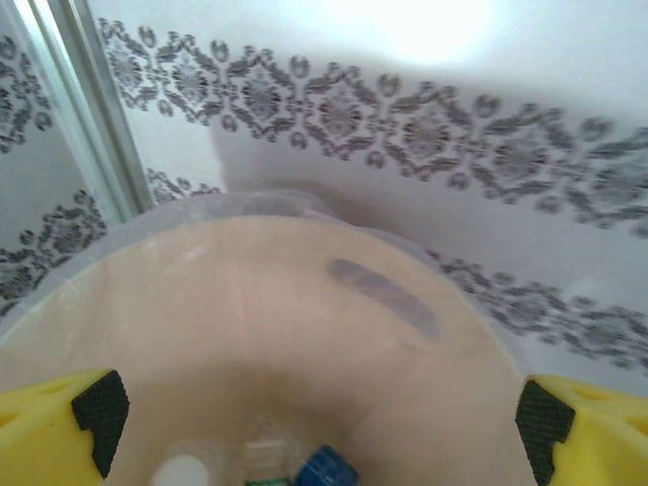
Question: What is the vertical displacement of the blue cap located at column 327, row 468 from the gripper axis in the end effector's frame? Roughly is fine.
Answer: Moving 29 cm down aligns it.

Question: What's the fingertip-to-target distance if the target is the bin located at column 304, row 304? Roughly is fine.
Answer: roughly 21 cm

Question: How far from the camera would you say the blue cap located at column 327, row 468 is? Roughly is fine.
Answer: The depth is 38 cm.

